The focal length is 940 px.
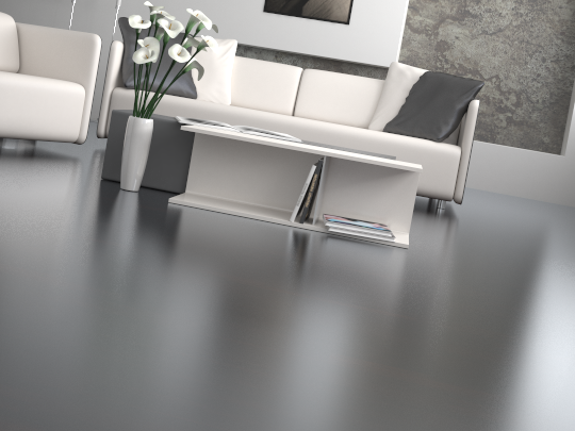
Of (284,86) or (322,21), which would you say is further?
(322,21)

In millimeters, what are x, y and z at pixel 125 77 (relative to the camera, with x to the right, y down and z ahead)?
(-993, -845, 5644)

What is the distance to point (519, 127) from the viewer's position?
7936mm

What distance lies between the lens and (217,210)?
148 inches

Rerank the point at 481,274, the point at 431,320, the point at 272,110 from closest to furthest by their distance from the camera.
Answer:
the point at 431,320
the point at 481,274
the point at 272,110

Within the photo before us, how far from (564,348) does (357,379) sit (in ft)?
2.70

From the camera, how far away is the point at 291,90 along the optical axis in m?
6.10

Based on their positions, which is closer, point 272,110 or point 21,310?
point 21,310

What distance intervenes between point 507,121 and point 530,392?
6.23 metres

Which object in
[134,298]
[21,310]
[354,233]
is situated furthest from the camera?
[354,233]

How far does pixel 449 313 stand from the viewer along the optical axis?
2.61 meters

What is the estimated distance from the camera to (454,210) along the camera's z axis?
221 inches

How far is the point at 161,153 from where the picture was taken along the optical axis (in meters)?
4.09

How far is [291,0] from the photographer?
785cm

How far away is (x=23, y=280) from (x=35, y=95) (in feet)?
9.10

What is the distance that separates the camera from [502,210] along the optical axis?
6.19m

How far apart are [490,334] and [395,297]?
335 mm

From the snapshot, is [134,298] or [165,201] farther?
[165,201]

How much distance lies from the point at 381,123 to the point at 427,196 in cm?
66

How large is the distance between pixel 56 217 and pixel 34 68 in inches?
98.0

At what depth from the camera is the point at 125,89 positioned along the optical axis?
5.65 meters

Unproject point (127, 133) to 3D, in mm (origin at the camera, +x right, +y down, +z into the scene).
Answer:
(-671, -343, 3883)

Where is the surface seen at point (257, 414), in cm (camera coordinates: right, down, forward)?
(-5, 32, 154)
